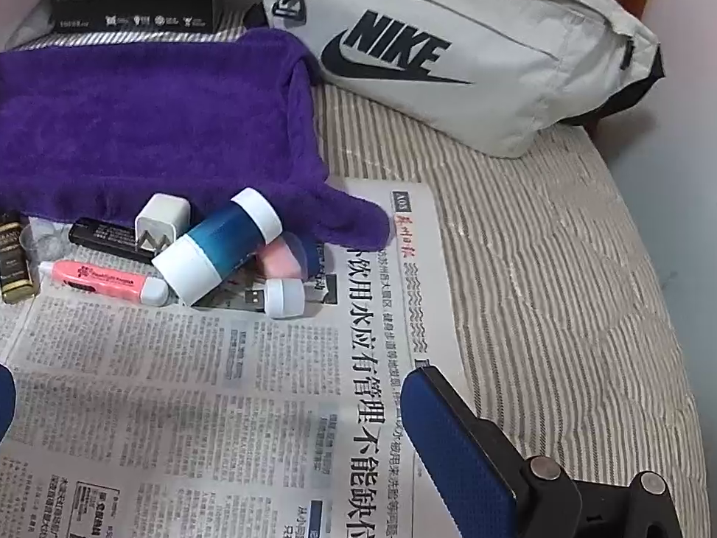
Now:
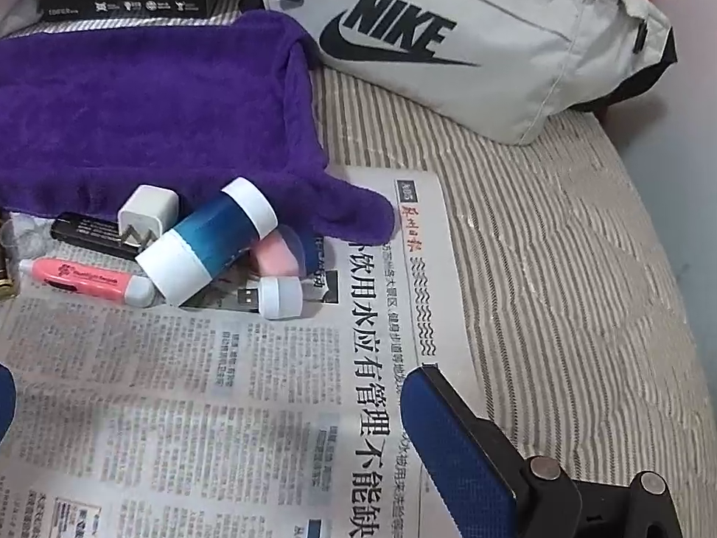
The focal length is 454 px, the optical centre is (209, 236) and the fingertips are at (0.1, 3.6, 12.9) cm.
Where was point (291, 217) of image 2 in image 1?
[295, 224]
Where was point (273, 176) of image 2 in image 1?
[278, 186]
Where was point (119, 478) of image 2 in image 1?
[136, 463]
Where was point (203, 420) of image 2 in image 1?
[214, 409]
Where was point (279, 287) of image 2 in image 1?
[283, 289]
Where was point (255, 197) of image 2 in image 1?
[262, 206]
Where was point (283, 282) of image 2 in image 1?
[287, 284]
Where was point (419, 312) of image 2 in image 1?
[412, 313]
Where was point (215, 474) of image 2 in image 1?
[225, 459]
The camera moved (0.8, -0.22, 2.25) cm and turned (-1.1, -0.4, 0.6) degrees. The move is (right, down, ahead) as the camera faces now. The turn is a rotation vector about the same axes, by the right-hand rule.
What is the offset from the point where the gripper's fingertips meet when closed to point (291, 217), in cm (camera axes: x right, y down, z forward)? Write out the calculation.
Same point in image 1: (295, 224)
Lens distortion: small
Corrected for the turn = (295, 224) rotated by (1.1, 0.4, -0.6) degrees = (298, 214)
Disparity in x = 298 - 291 = 7 px, too small to triangulate
Depth ≈ 27.8 cm
Right of the camera = (x - centre x) * depth / focal length = (291 - 209) * 27.8 / 454 = 5.0 cm
Down from the camera = (y - centre y) * depth / focal length = (217 - 236) * 27.8 / 454 = -1.2 cm
From the fingertips = (right, down, depth) - fingertips = (5.0, -1.2, 27.8) - (0.1, 3.6, 12.9) = (4.9, -4.8, 14.9) cm
Between the fingers? no
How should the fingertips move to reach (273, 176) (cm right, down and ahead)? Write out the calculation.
Same point in image 1: (278, 186)
Lens distortion: small
Corrected for the turn = (278, 186) rotated by (1.1, 0.4, -0.6) degrees = (281, 176)
Disparity in x = 281 - 273 = 8 px, too small to triangulate
Depth ≈ 26.5 cm
Right of the camera = (x - centre x) * depth / focal length = (273 - 209) * 26.5 / 454 = 3.7 cm
Down from the camera = (y - centre y) * depth / focal length = (176 - 236) * 26.5 / 454 = -3.5 cm
From the fingertips = (right, down, depth) - fingertips = (3.7, -3.5, 26.5) - (0.1, 3.6, 12.9) = (3.6, -7.1, 13.6) cm
Between the fingers? no
